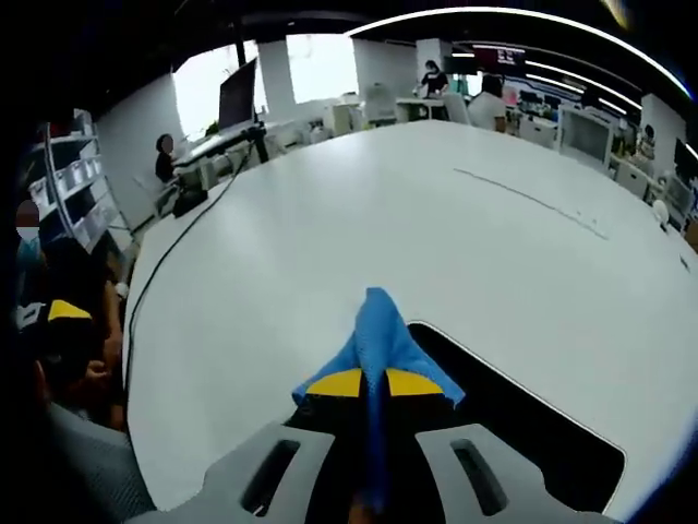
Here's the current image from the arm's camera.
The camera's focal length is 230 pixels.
Q1. What's the z-distance of the spot at pixel 299,207 from the camera?
A1. 12.0 inches

Q2. Roughly how far is the spot at pixel 544,182 from the spot at pixel 299,207 in the actual scene?
A2. 17.8 inches

Q3. How far does the camera sit from the spot at pixel 544,182?
A3. 12.8 inches

